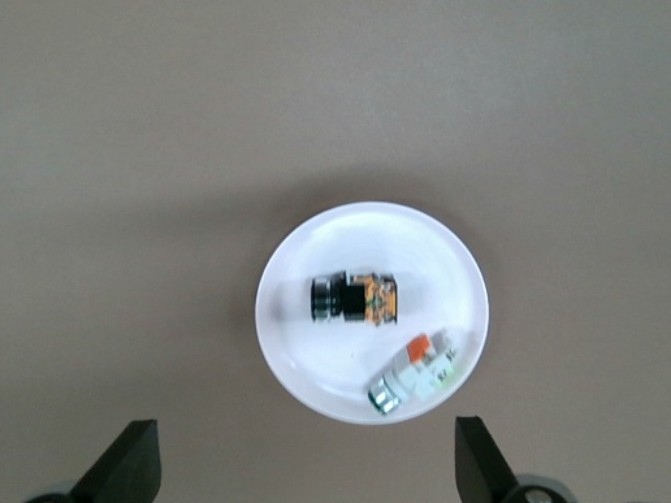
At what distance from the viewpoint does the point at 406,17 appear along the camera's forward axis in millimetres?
368

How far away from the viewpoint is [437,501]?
45.6cm

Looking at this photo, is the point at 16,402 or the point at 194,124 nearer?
the point at 194,124

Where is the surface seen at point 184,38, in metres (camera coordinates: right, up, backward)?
(-0.115, 0.162, -0.377)

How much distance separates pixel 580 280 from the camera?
0.406m

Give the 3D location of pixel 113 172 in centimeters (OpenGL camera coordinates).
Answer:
(-17.7, 6.4, -40.1)

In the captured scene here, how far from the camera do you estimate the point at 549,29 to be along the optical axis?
366mm

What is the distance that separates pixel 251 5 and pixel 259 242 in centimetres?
18.0

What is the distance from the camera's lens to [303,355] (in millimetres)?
426

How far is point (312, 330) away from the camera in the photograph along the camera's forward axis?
16.56 inches

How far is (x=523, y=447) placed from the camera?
0.441 m

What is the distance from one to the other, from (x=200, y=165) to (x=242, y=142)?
38mm

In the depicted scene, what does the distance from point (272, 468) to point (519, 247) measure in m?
0.290

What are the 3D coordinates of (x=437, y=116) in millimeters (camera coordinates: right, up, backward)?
(78, 104, -384)

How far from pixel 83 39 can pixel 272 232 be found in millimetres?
205

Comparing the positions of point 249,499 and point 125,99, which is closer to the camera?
point 125,99

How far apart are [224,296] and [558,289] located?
27.6 centimetres

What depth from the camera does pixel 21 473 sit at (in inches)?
18.31

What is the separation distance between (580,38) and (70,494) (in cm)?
41.0

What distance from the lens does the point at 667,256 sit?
39.9cm

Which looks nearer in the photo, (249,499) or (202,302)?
(202,302)
